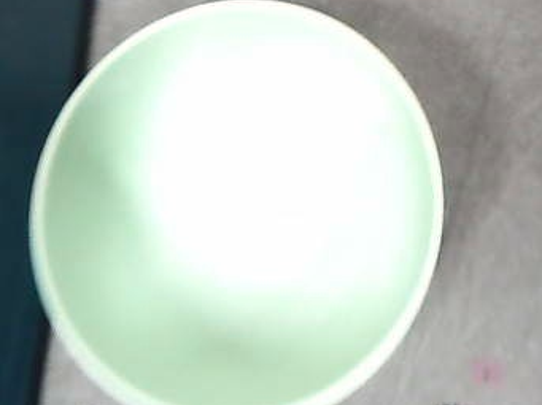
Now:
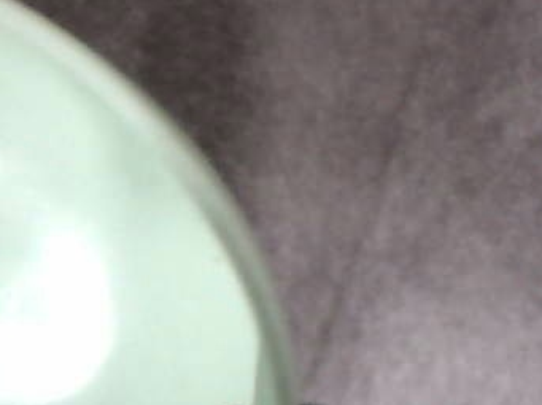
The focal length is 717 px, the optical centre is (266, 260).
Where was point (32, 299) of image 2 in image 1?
[278, 218]
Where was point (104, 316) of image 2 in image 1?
[318, 225]
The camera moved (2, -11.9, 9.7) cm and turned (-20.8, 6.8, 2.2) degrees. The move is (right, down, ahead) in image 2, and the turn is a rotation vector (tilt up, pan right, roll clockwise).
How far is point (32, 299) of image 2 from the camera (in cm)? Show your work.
Match in image 1: (278, 218)
Lens distortion: small
Corrected for the turn = (278, 218) rotated by (20.8, -6.8, -2.2) degrees = (182, -62)
Disparity in y = -62 - 299 = -361 px
Pixels from centre = -62 - 260 = -322 px
Depth = (focal length · move down - pixels from centre · move ahead) / disparity = (717 · (-11.9) - (-322) · 9.7) / (-361) = (-8532.3 - (-3123.4)) / (-361) = -5408.9 / (-361) = 15.0 cm
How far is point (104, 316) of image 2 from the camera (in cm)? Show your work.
Match in image 1: (318, 225)
Lens distortion: small
Corrected for the turn = (318, 225) rotated by (20.8, -6.8, -2.2) degrees = (226, -54)
Disparity in y = -54 - 316 = -370 px
Pixels from centre = -54 - 260 = -314 px
Depth = (focal length · move down - pixels from centre · move ahead) / disparity = (717 · (-11.9) - (-314) · 9.7) / (-370) = (-8532.3 - (-3045.8)) / (-370) = -5486.5 / (-370) = 14.8 cm
